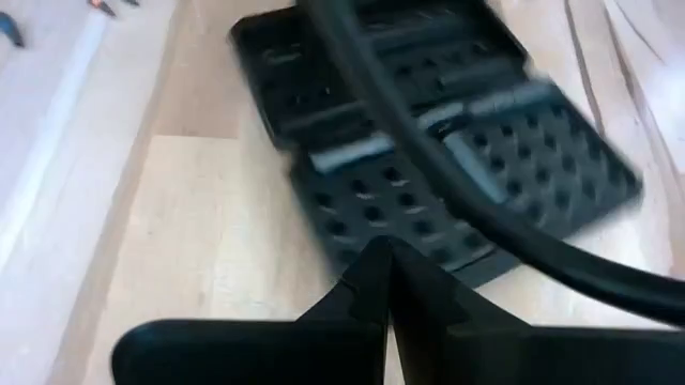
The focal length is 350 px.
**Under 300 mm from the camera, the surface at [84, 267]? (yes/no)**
yes

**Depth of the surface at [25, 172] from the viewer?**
168 mm

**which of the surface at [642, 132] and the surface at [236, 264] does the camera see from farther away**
the surface at [642, 132]

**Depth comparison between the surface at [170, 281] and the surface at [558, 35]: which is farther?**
the surface at [558, 35]

